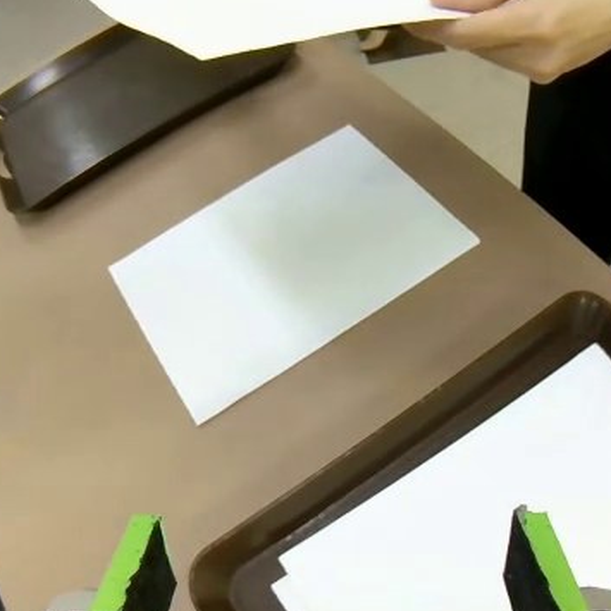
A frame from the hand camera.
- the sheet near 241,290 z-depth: 22.0 inches
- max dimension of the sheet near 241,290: 11.6 inches
